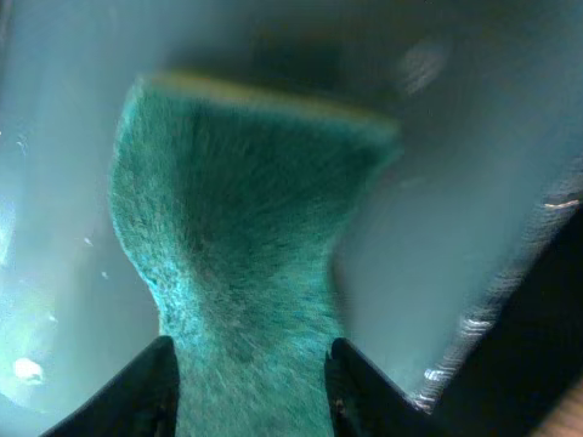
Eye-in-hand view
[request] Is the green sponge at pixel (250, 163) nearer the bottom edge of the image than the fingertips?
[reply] no
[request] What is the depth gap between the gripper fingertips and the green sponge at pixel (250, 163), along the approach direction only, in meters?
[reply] 0.023 m
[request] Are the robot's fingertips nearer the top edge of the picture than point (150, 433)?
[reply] yes
